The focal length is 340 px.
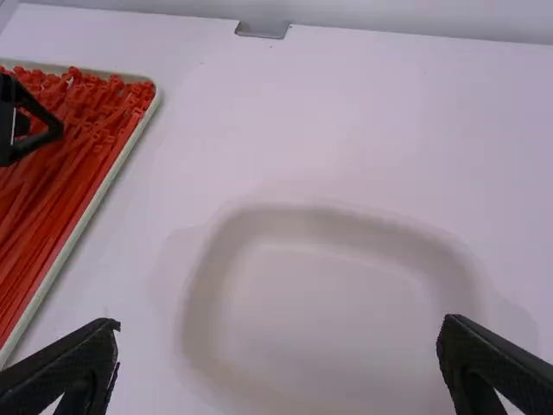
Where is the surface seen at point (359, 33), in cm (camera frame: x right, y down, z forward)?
(9.8, -21.3, 40.2)

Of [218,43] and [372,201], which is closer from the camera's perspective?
[372,201]

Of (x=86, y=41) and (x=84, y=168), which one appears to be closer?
(x=84, y=168)

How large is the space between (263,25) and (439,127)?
257 mm

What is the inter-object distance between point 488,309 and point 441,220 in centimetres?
9.1

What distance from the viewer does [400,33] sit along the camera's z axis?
15.58 inches

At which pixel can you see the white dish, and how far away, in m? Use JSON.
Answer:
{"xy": [328, 293], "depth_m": 0.252}

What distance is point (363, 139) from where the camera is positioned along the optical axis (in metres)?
0.321

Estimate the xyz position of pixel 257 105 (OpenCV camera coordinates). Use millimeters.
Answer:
(-22, -111, 355)

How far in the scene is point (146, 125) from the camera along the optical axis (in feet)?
1.162

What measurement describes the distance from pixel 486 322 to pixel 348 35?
13.53 inches

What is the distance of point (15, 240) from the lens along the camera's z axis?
28.6 centimetres

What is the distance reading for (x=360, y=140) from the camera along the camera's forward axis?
32.1cm

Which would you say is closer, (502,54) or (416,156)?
(416,156)

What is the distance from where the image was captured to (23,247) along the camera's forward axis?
0.282 metres

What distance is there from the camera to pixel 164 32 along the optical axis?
17.11 inches

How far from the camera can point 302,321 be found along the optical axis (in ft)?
0.799

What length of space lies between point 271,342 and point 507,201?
22.3 centimetres
